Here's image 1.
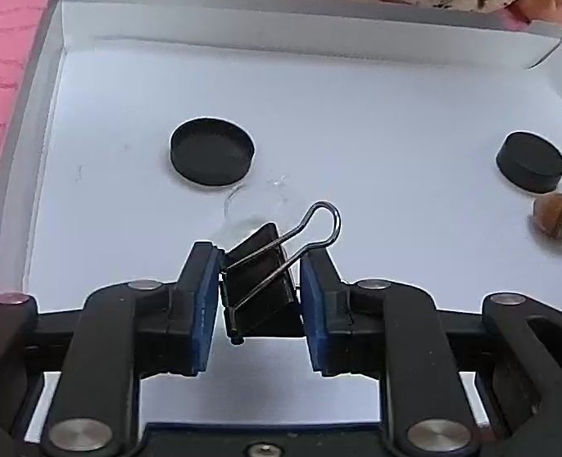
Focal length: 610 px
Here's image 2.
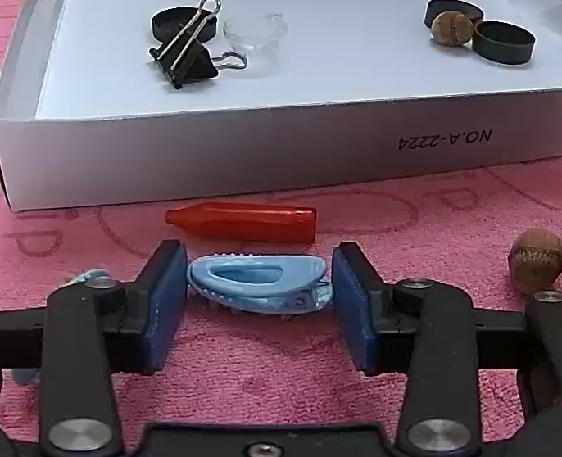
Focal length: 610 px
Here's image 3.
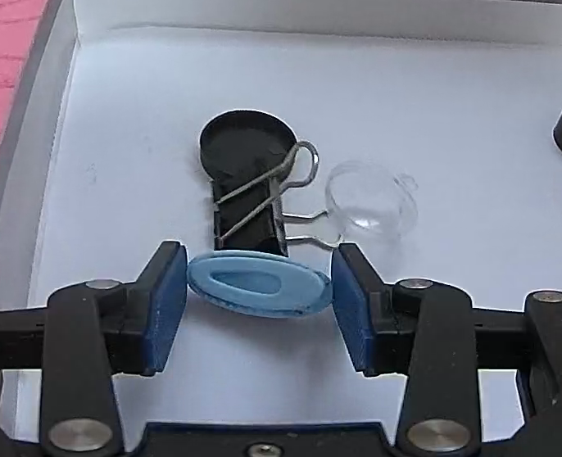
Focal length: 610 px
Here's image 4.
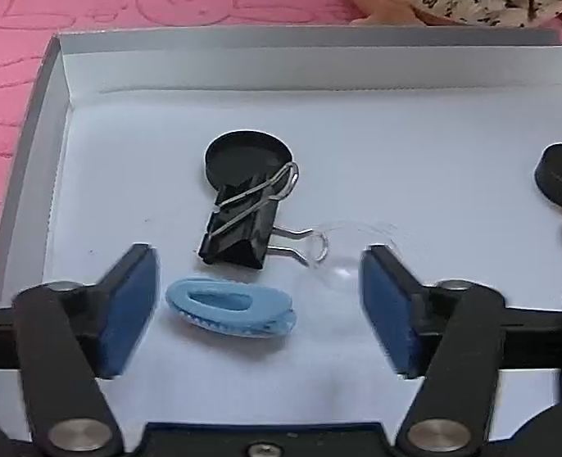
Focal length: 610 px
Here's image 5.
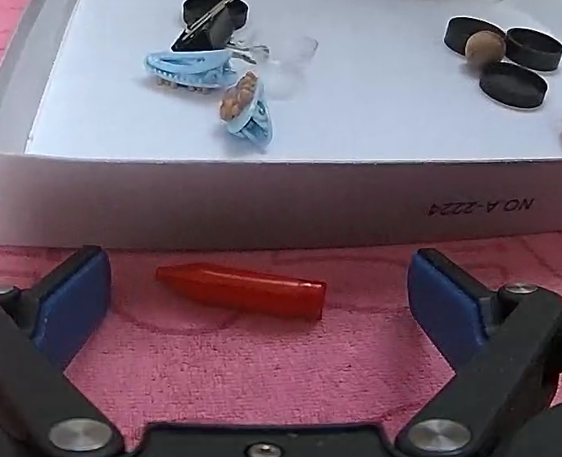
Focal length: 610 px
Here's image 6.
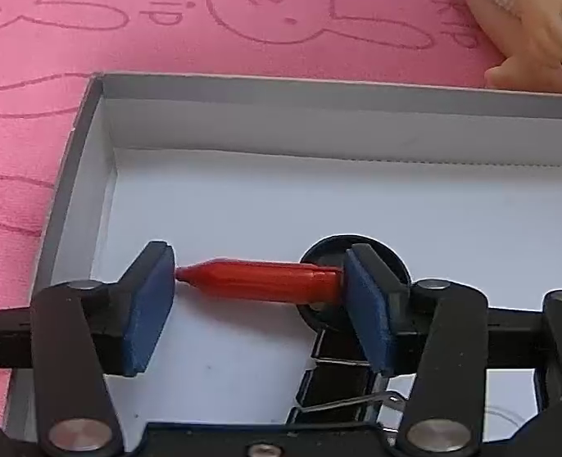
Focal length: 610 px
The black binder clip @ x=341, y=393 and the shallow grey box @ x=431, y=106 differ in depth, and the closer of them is the black binder clip.
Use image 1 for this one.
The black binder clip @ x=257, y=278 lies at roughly 0.15 m from the camera.
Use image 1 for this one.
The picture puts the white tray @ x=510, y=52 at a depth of 0.34 m.
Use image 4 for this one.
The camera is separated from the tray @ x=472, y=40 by 0.28 m.
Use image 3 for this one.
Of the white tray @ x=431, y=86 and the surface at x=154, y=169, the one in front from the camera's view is the surface at x=154, y=169.
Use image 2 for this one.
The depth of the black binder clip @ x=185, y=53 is 0.26 m.
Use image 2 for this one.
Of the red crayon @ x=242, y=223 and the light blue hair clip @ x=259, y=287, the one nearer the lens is the light blue hair clip.
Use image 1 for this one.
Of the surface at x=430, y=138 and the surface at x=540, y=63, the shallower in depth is the surface at x=430, y=138.
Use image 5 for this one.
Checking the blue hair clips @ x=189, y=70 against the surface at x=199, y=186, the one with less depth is the surface at x=199, y=186.
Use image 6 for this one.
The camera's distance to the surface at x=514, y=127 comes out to 0.20 m.
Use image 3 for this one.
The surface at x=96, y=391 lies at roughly 0.07 m from the camera.
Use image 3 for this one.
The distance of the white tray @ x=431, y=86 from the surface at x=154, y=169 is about 0.13 m.
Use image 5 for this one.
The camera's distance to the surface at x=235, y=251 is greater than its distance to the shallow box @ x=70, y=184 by 0.03 m.
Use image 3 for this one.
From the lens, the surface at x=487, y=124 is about 0.24 m away.
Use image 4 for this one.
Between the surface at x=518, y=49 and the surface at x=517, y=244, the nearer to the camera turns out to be the surface at x=517, y=244.
